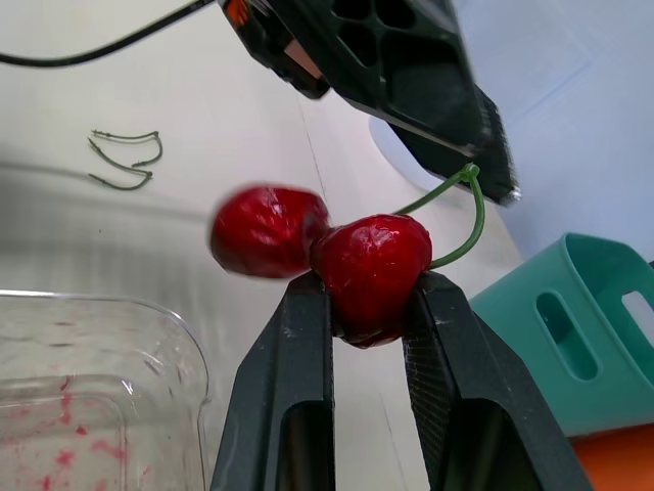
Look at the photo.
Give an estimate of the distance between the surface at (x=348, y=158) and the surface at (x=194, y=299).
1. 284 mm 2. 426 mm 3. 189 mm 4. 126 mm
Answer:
1. 284 mm
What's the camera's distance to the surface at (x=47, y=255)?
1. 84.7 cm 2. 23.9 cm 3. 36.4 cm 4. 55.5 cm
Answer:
2. 23.9 cm
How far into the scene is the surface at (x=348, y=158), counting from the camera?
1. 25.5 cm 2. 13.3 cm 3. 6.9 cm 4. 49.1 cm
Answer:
4. 49.1 cm
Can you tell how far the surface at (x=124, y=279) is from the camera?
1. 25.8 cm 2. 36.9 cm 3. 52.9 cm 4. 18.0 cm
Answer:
1. 25.8 cm
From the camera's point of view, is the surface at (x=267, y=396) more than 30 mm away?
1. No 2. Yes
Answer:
2. Yes
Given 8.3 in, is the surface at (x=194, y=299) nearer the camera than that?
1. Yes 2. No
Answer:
2. No
